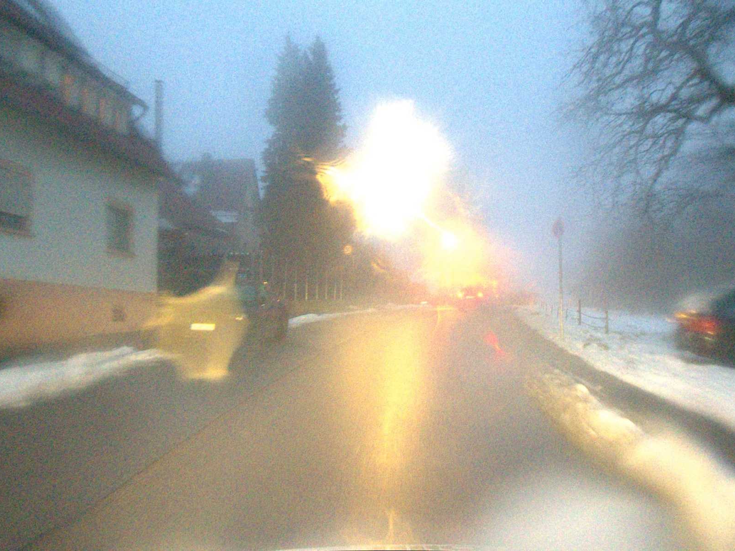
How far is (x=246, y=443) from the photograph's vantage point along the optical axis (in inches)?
271

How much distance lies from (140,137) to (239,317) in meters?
7.68

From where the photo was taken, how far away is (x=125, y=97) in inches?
784

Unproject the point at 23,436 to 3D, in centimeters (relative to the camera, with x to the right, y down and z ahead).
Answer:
(-322, 144, 706)

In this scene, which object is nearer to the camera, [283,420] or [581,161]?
[283,420]

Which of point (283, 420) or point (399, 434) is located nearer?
point (399, 434)

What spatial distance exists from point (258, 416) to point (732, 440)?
477 cm

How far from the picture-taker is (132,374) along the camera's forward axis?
1185 centimetres

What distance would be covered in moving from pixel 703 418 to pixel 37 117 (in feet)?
47.0

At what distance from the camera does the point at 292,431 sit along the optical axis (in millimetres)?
7232

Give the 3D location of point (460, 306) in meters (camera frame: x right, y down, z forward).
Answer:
(5.88, 1.84, 46.89)

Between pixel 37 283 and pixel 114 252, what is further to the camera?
pixel 114 252

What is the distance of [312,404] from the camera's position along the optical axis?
350 inches

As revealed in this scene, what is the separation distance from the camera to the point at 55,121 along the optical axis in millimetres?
16025

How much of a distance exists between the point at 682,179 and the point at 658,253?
3440mm

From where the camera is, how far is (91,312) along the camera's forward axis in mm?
18159

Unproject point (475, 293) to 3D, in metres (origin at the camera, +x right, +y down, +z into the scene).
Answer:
(6.83, 1.11, 46.67)

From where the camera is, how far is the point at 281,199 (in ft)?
141

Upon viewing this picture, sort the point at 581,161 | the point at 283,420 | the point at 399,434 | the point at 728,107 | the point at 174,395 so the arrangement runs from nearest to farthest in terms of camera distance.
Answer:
the point at 399,434 < the point at 283,420 < the point at 174,395 < the point at 728,107 < the point at 581,161

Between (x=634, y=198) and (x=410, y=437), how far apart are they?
27.2 ft

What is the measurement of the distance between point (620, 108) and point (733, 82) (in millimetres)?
2304

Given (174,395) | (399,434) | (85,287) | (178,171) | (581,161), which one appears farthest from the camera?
(178,171)

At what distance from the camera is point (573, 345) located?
49.8 ft
